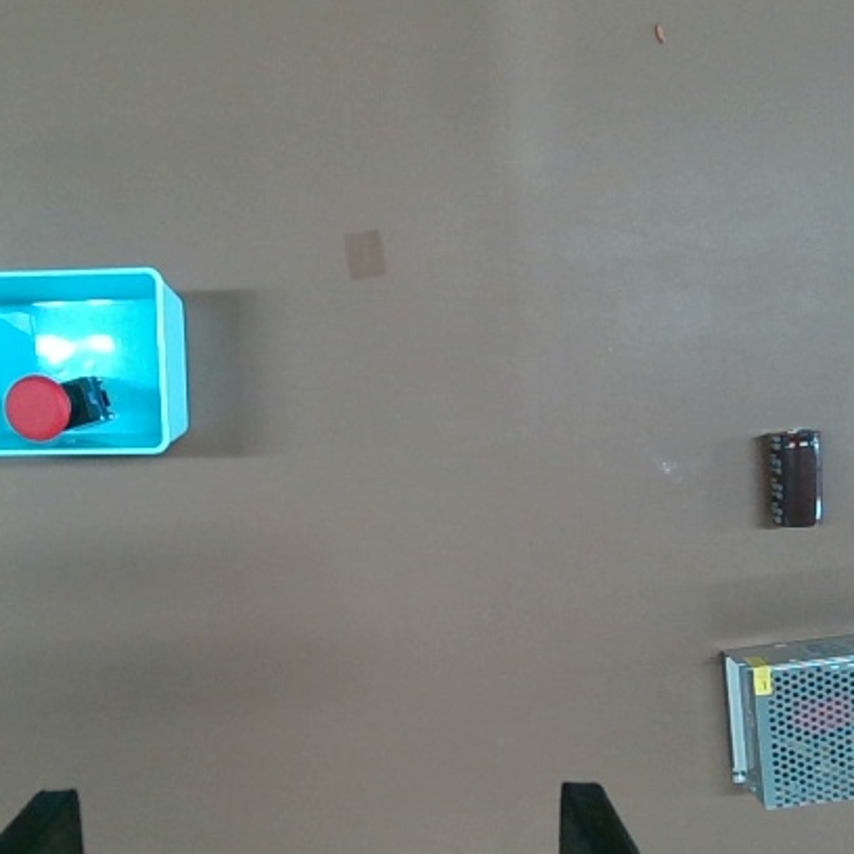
lens-to-red button distance:
47 cm.
width across the red button:
4 cm.
